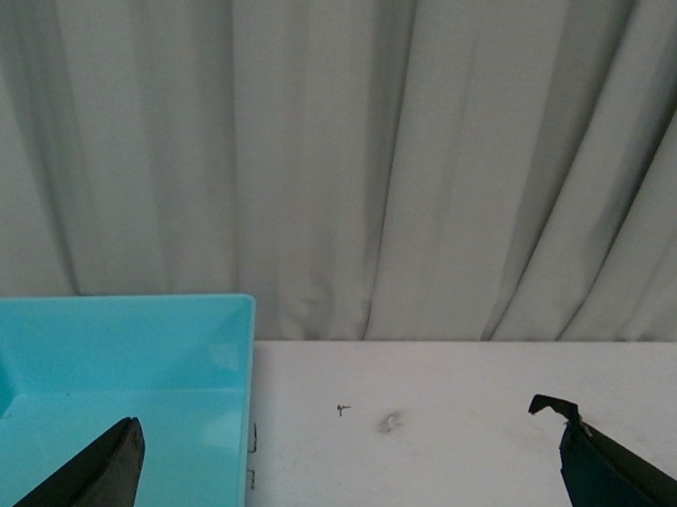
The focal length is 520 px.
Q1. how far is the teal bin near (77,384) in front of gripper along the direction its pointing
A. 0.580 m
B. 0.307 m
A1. B

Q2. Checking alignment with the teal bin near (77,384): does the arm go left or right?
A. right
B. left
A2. B

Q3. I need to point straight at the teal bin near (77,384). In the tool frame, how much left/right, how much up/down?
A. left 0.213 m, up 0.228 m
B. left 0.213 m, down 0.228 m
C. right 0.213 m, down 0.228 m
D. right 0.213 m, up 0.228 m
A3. B

